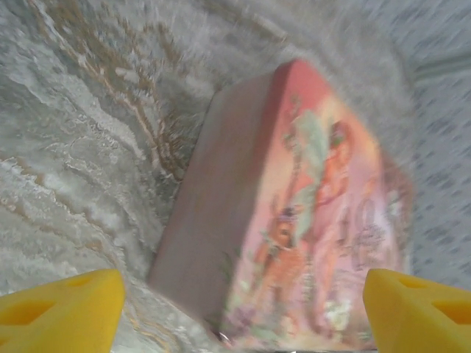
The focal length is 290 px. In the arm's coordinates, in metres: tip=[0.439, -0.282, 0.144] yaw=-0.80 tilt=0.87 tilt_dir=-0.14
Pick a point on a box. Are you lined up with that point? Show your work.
Box: at (294, 220)
Where the gripper would land if it went straight down: (108, 237)
Error right in the image: about 0.083 m
Error up in the image: about 0.011 m
Image right, in the arm's axes = (cos(yaw), sin(yaw)) = (cos(-0.80), sin(-0.80)) = (0.697, -0.717)
Image up, in the arm's axes = (-sin(yaw), cos(yaw)) = (0.717, 0.697)
Move = error right * image right + error up * image up = 0.083 * (0.697, -0.717) + 0.011 * (0.717, 0.697) = (0.066, -0.052) m
New position = tip + move = (0.439, -0.282) + (0.066, -0.052) = (0.505, -0.334) m
Distance to move = sqrt(0.066^2 + (-0.052)^2) = 0.084 m
Lined up (within 0.02 m)? 0.084 >= 0.02, so no
